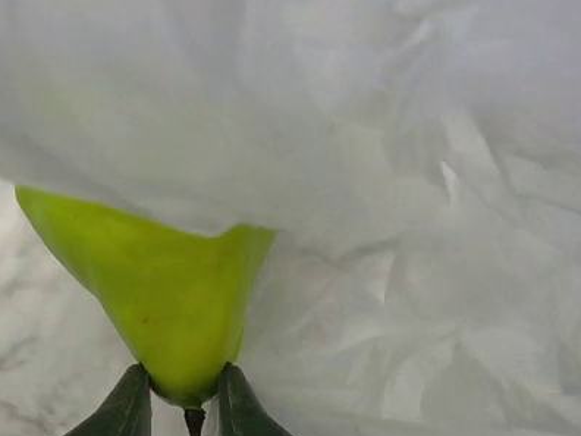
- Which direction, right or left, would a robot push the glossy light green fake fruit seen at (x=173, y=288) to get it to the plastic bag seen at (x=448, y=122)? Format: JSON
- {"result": "right"}
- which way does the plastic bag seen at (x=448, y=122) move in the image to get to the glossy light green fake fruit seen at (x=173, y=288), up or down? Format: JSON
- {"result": "down"}
